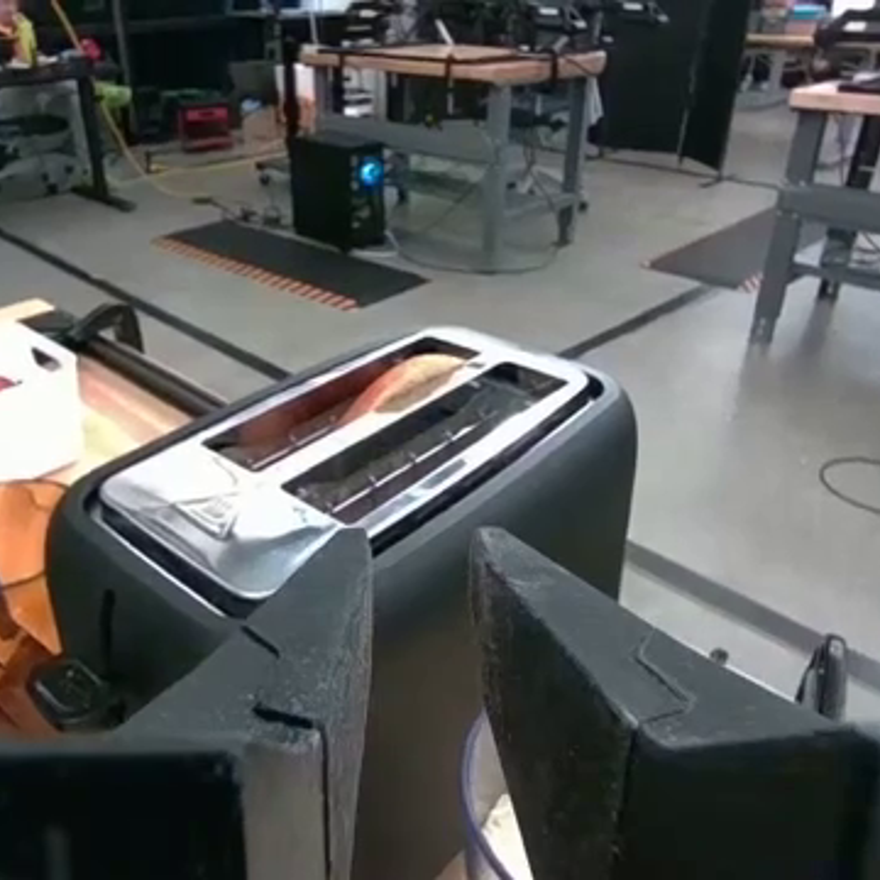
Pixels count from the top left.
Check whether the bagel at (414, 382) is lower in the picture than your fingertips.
No.
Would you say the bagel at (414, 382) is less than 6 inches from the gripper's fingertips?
No.
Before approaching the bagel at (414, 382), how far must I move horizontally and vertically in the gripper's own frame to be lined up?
0.5 inches to the right and 1.8 inches down.
